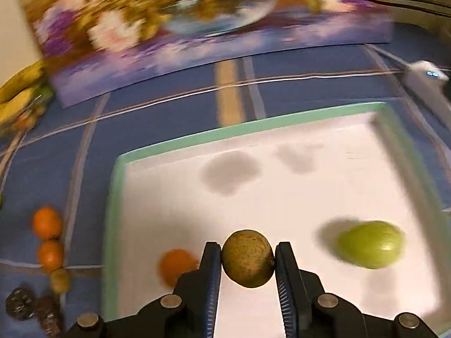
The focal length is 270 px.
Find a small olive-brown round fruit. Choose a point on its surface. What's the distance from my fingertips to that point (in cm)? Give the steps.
Where the fingertips would meet: pixel (246, 254), depth ≈ 12.9 cm
Small olive-brown round fruit: pixel (248, 264), depth ≈ 11.2 cm
Forward = object depth − fingertip depth = 11.2 − 12.9 = -1.7 cm
Right of the fingertips ≈ 0.1 cm
Down from the fingertips ≈ -0.1 cm
Straight-line distance = √(forward² + right² + down²) = √((-1.7)² + 0.1² + (-0.1)²) = 1.7 cm
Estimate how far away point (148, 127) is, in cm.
32.9
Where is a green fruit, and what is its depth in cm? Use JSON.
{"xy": [372, 243], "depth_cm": 17.9}
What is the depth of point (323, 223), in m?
0.23
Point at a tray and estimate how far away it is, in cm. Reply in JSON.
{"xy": [246, 137], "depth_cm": 27.7}
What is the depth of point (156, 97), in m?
0.36
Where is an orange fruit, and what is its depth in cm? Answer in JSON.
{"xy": [175, 266], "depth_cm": 19.6}
